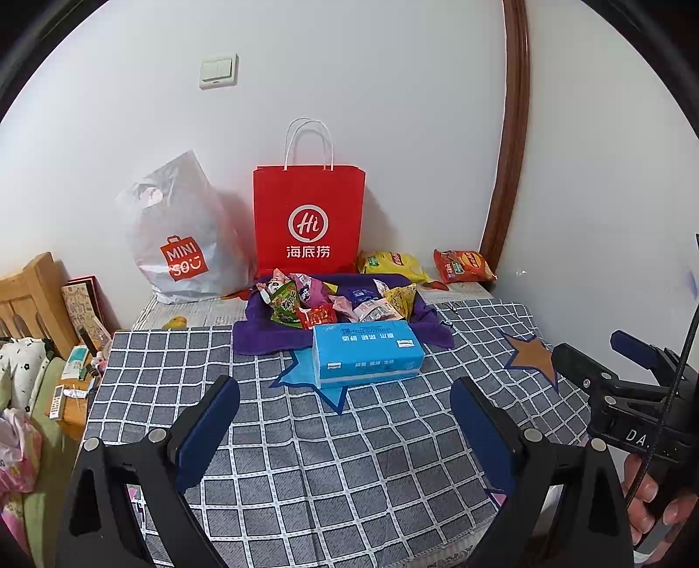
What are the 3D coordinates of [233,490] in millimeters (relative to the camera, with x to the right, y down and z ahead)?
(-124, 208, 228)

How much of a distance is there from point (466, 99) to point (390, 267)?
533 millimetres

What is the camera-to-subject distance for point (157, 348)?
38.9cm

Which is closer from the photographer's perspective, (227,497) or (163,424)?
(227,497)

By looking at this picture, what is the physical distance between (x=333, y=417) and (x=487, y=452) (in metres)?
0.289

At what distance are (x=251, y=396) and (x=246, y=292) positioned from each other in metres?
0.301

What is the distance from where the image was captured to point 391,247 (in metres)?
0.740

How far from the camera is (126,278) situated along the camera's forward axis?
0.597 m

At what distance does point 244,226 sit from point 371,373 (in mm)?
474

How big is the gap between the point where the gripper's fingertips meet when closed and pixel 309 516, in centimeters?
21.1

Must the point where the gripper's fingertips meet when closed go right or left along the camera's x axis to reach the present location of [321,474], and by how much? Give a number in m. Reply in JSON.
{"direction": "left", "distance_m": 0.025}

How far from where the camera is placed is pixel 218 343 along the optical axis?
1.404 ft

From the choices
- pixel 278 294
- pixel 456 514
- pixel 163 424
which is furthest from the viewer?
pixel 278 294

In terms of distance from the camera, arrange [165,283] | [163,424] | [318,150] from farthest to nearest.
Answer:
[318,150] > [165,283] > [163,424]

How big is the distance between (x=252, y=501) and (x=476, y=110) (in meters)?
0.942

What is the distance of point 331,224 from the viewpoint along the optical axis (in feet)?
1.812

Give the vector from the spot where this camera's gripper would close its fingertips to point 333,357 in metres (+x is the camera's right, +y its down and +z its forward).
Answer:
(-0.014, 0.037, 0.226)

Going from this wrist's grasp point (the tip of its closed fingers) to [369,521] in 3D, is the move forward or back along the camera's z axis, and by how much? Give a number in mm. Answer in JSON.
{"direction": "forward", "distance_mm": 86}

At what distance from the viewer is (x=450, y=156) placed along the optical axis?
2.012 ft

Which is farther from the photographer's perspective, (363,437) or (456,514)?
(363,437)

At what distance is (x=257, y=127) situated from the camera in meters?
0.489

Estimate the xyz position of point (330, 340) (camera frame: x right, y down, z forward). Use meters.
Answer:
(-0.020, 0.052, 0.381)

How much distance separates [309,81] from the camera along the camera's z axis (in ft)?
1.469

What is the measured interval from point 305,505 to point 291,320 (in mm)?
313

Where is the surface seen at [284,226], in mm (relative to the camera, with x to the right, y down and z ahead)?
(-125, -163, 539)

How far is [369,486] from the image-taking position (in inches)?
9.94

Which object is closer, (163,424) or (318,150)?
(163,424)
